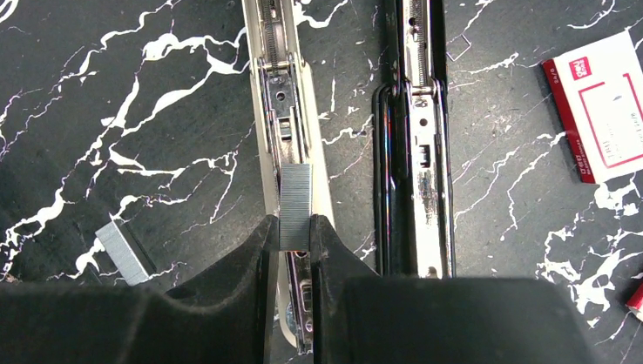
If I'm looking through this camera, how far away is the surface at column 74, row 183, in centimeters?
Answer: 20.4
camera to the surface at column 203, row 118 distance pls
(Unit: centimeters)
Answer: 20.3
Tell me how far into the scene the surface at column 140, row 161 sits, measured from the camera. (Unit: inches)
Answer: 8.0
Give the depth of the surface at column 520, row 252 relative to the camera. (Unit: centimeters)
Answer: 20.4
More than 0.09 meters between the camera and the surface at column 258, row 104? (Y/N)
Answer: Y
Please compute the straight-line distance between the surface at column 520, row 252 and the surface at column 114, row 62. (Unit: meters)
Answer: 0.243
